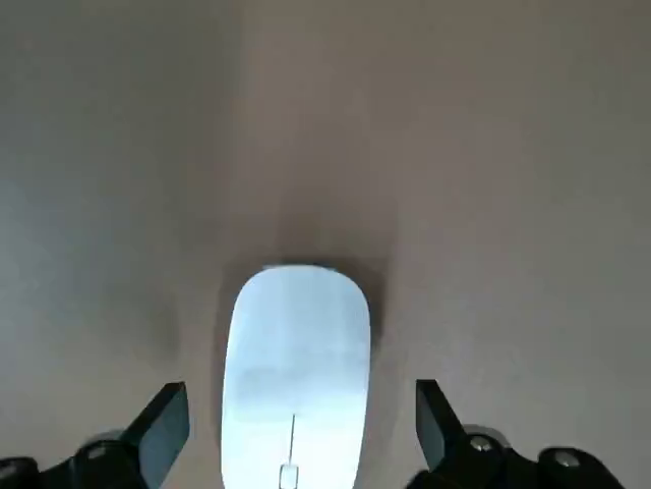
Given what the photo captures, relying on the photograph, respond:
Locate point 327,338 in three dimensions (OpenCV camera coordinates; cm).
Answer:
(0.0, 3.7, 15.6)

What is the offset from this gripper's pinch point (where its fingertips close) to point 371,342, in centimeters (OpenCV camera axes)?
(2.8, -1.2, 1.7)

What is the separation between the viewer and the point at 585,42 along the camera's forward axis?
163 mm

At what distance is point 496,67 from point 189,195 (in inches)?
5.45

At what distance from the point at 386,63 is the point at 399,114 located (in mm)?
21

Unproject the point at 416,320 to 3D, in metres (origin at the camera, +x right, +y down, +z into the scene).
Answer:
(0.039, 0.032, 0.172)

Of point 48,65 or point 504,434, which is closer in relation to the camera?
point 48,65

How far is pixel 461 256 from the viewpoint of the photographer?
0.170 m

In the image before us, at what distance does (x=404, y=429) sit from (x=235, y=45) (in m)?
0.180

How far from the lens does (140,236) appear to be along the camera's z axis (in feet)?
0.539

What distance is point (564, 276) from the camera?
173mm

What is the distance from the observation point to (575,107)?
0.166 m

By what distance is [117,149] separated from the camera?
16.0 cm

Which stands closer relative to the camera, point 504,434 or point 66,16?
point 66,16

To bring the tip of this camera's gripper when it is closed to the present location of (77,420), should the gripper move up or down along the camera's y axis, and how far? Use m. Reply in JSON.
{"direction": "down", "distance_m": 0.022}

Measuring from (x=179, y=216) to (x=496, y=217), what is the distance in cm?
13.5

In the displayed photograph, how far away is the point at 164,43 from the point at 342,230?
104 mm

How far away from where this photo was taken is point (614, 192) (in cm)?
17.0

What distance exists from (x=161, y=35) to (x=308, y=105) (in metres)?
0.065

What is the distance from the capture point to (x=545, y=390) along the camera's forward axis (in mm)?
178

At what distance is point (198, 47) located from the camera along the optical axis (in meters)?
0.158

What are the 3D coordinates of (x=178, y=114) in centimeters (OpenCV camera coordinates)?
(-6.0, -5.4, 16.0)

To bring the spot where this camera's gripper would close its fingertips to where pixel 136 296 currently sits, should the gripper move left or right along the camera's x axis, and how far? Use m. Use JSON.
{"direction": "left", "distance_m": 0.072}

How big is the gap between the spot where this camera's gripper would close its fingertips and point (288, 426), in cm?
1.9
